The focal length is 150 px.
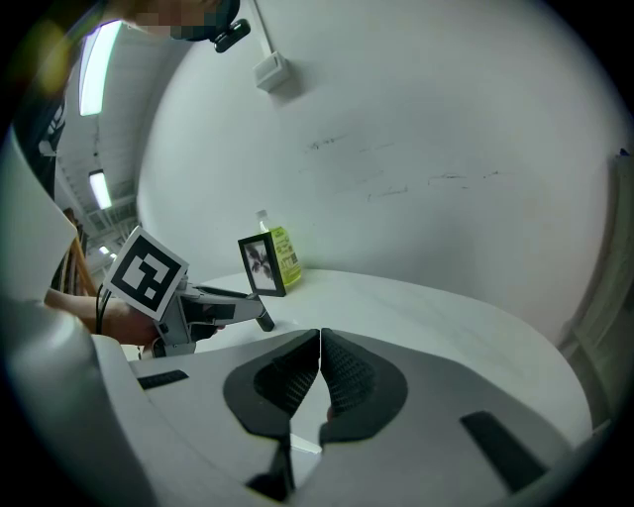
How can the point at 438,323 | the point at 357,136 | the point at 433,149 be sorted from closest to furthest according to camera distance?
the point at 438,323
the point at 433,149
the point at 357,136

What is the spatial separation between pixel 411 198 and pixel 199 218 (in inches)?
36.41

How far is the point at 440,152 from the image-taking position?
0.715ft

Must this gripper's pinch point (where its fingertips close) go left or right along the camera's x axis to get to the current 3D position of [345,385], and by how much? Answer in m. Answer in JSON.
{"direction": "right", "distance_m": 0.021}

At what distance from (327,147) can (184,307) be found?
0.395m

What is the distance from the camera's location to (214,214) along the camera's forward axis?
0.584 meters

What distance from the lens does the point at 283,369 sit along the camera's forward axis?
0.068 metres

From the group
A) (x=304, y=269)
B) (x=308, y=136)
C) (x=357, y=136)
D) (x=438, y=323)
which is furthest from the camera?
(x=304, y=269)

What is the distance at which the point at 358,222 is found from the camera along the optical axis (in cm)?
35.0

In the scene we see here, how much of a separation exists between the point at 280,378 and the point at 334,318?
0.185 metres

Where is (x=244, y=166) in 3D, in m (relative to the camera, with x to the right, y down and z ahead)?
(-0.250, -0.285, 0.419)

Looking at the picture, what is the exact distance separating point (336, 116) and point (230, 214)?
1.646ft

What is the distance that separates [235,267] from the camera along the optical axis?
2.159ft

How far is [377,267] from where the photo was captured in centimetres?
37.0

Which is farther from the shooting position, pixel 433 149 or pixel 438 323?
pixel 433 149

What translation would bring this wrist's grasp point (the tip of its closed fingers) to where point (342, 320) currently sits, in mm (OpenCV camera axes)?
(42, 56, 126)

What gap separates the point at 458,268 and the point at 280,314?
0.417 meters

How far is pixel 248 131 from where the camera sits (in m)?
0.360

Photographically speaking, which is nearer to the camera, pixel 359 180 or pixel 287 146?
pixel 359 180

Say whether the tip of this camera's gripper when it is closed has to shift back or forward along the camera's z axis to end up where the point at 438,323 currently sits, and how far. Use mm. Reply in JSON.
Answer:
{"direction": "forward", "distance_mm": 59}

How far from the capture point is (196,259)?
2.889 ft

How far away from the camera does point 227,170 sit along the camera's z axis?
45.5cm

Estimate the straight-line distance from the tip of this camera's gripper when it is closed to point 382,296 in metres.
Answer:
0.192

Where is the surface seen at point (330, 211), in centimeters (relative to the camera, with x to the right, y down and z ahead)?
(2.4, -10.7, 36.9)

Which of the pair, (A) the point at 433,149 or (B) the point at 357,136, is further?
(B) the point at 357,136

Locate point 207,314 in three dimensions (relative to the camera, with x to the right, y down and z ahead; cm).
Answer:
(-13.1, 7.0, 14.2)

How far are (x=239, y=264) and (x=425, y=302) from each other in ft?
2.256
